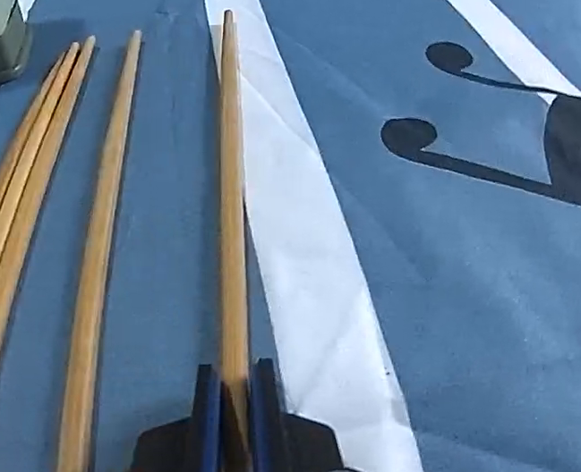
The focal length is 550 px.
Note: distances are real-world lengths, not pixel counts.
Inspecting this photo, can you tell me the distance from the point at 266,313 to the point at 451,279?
5.3 centimetres

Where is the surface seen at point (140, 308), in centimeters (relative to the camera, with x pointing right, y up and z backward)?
(-4.1, -2.0, -14.6)

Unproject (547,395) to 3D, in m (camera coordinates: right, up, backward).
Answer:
(0.067, -0.040, -0.127)

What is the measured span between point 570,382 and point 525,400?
15 millimetres

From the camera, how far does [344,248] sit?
159mm

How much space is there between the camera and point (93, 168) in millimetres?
184

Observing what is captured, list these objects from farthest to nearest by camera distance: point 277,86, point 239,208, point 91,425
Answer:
point 277,86 > point 239,208 > point 91,425

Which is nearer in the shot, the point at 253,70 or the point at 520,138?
the point at 520,138

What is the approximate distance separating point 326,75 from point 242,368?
5.35 inches

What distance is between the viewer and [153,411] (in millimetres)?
125

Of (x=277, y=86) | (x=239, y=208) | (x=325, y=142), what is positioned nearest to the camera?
(x=239, y=208)

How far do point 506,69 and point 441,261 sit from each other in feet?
0.403

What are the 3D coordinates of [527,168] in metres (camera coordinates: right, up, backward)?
(0.085, 0.024, -0.183)

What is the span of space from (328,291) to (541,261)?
67 mm

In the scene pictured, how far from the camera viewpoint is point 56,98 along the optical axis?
8.07 inches

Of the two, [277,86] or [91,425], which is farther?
[277,86]

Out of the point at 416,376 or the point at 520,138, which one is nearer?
the point at 416,376

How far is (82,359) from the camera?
0.429 feet

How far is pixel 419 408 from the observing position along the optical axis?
12.6 centimetres

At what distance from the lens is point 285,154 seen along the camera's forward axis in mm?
186

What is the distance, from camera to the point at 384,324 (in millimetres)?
142

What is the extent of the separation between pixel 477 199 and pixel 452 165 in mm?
17

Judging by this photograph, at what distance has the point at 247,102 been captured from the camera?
0.682ft
